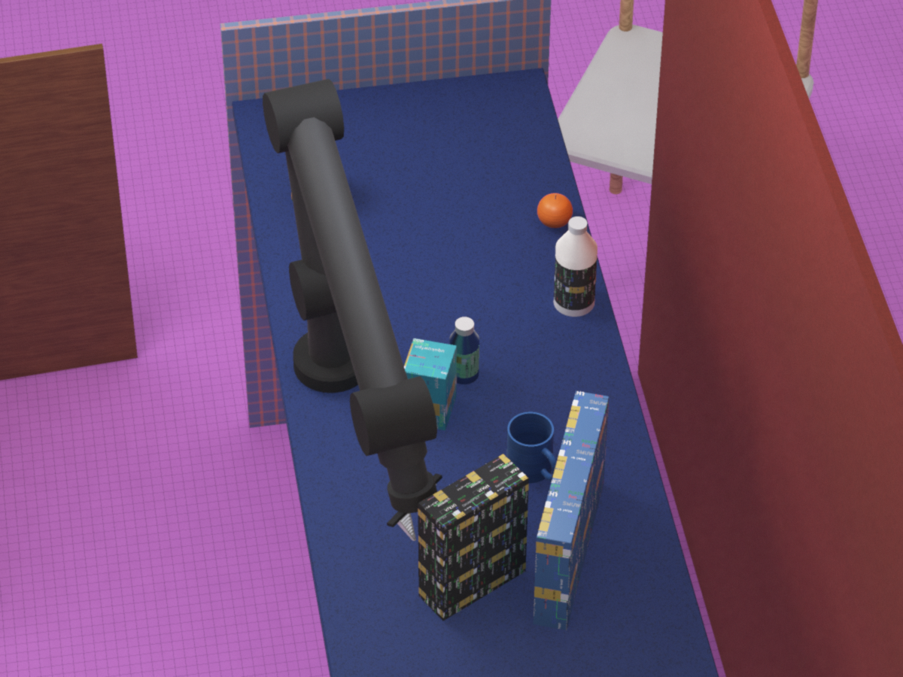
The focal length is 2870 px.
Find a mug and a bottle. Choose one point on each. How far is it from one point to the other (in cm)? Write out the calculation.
Mug: pixel (532, 445), depth ~ 444.2 cm
Bottle: pixel (575, 270), depth ~ 467.8 cm
Offset across the image ~ 28.8 cm
Depth offset = 467.8 - 444.2 = 23.6 cm
Total distance = sqrt(offset across the image**2 + depth offset**2) = sqrt(28.8**2 + 23.6**2) = 37.2 cm
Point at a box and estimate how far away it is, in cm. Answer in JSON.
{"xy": [435, 374], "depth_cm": 449.8}
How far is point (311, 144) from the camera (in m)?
4.35
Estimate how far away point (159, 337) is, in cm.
592.6
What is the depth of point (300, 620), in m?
5.42
